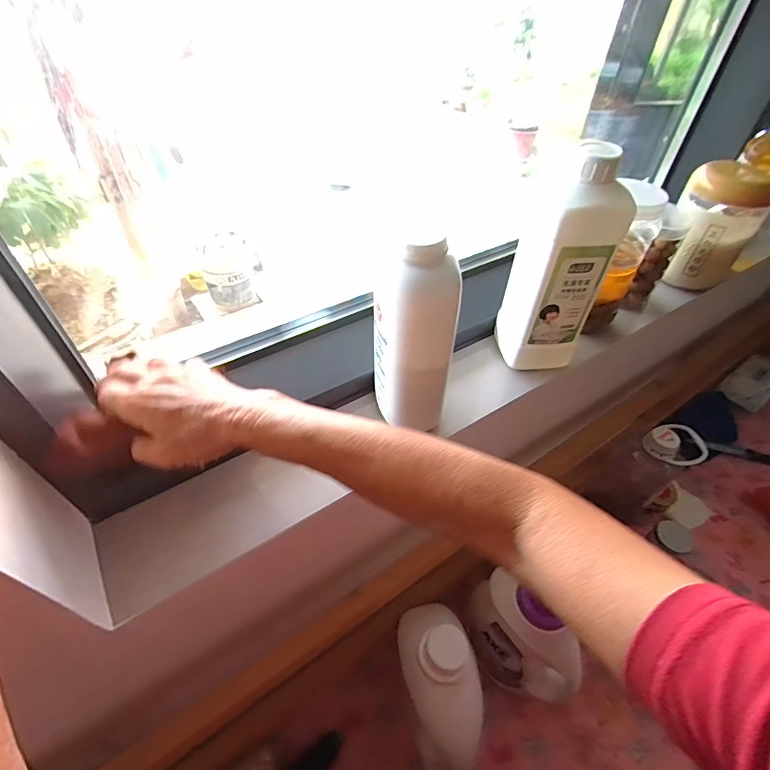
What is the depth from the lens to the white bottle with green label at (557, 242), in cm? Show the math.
Edges: (614, 143), (513, 370)
Physical size across the line of sight ~ 25.9 cm
Apparent size = sqrt((614 - 513)**2 + (370 - 143)**2) = 248 px
Focal length ~ 430 px
Distance = focal length * physical size / apparent size = 430 * 25.9 / 248 = 44.9 cm
